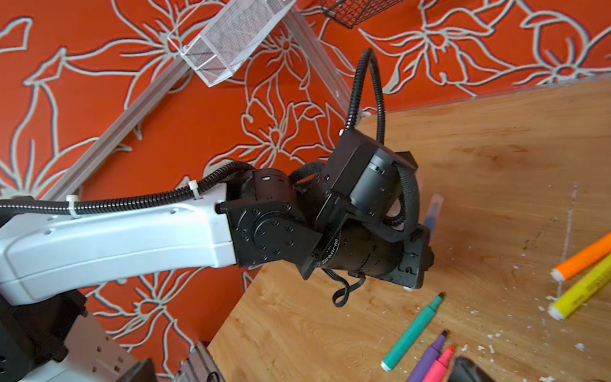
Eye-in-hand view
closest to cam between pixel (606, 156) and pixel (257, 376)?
Pixel (606, 156) is closer.
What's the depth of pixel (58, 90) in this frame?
Depth: 22 inches.
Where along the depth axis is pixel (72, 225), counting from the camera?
Its depth is about 9 inches.
